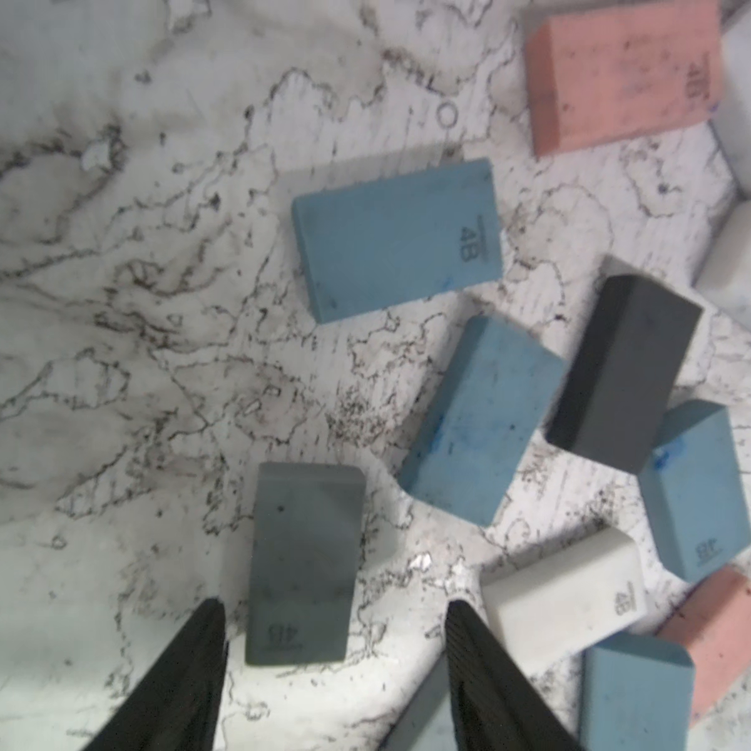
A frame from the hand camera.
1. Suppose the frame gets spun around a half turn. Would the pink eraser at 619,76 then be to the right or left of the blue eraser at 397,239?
left
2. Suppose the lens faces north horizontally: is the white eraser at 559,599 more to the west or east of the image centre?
east
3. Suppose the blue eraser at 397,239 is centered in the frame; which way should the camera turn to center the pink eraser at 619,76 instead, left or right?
right
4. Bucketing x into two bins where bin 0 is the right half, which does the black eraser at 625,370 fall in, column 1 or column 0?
column 0
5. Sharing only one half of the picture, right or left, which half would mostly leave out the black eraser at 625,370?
left
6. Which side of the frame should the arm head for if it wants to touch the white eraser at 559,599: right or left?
right
